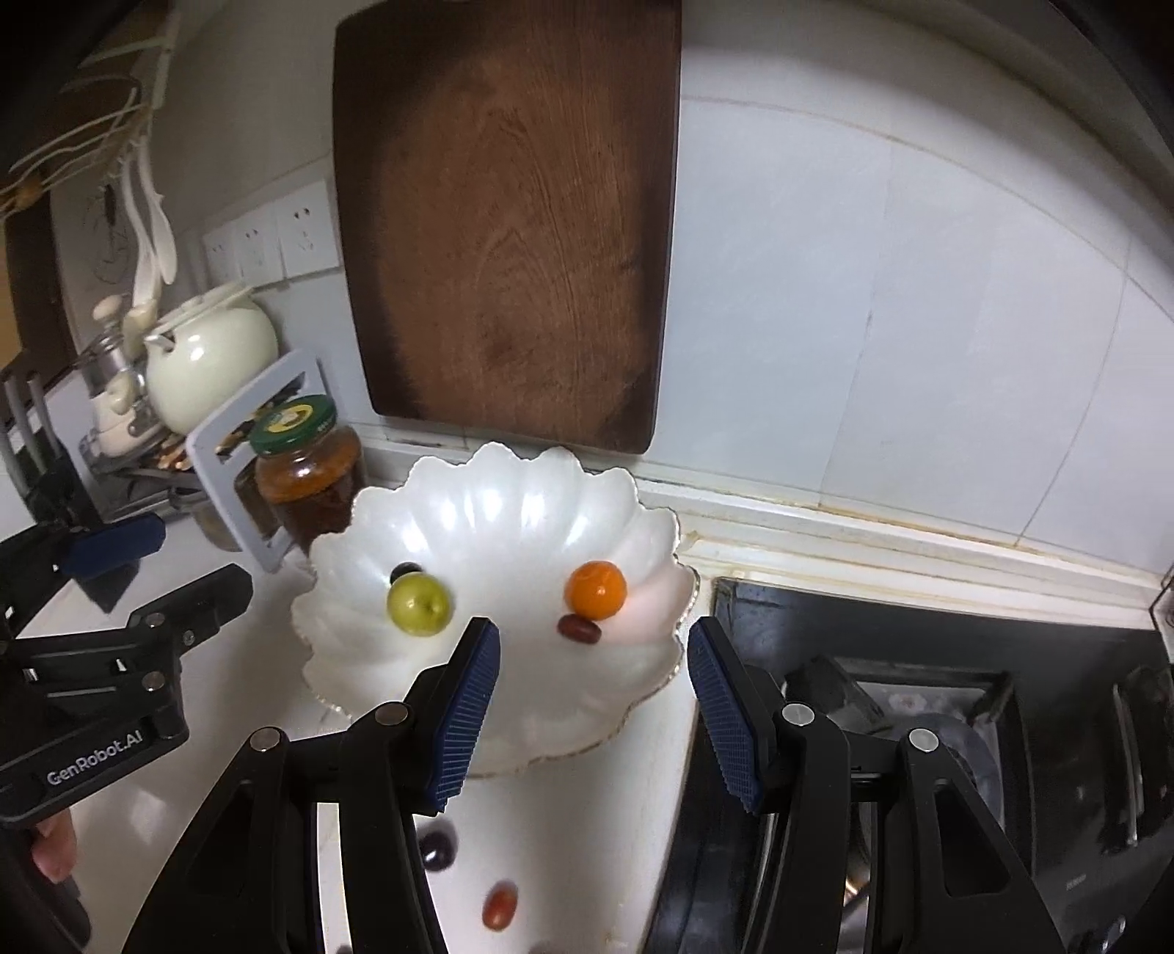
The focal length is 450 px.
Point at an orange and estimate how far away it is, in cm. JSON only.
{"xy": [596, 588], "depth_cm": 31.4}
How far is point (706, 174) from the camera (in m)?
0.227
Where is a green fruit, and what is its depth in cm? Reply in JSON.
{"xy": [417, 597], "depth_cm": 29.4}
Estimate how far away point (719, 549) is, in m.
0.396
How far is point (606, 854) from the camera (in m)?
0.208
